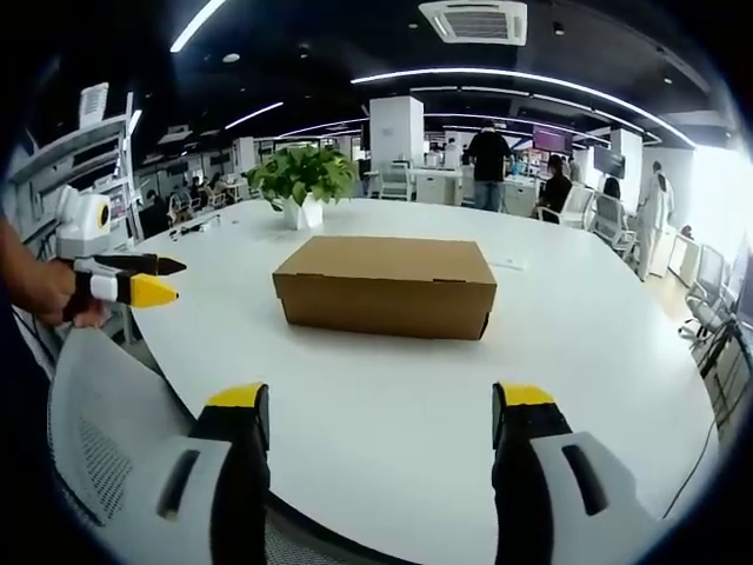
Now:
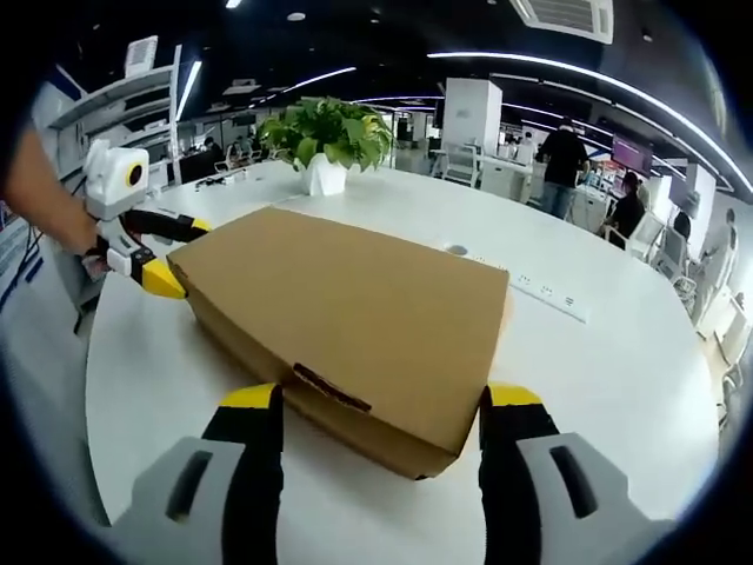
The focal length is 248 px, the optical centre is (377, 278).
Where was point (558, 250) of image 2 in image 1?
[495, 233]
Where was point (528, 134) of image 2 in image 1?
[452, 139]
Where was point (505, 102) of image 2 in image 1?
[427, 113]
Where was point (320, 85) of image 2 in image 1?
[248, 124]
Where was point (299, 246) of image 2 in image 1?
[369, 249]
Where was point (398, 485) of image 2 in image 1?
[461, 348]
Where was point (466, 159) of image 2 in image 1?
[399, 175]
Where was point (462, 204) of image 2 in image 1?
[415, 216]
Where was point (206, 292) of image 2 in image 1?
[340, 274]
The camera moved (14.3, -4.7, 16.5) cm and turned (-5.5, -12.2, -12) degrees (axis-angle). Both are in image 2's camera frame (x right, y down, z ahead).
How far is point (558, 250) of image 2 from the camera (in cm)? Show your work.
Match in image 1: (495, 233)
Lens distortion: too large to triangulate
Estimated depth: about 45.6 cm
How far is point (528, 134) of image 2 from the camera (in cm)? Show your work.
Match in image 1: (452, 139)
Lens distortion: too large to triangulate
Estimated depth: about 443.2 cm
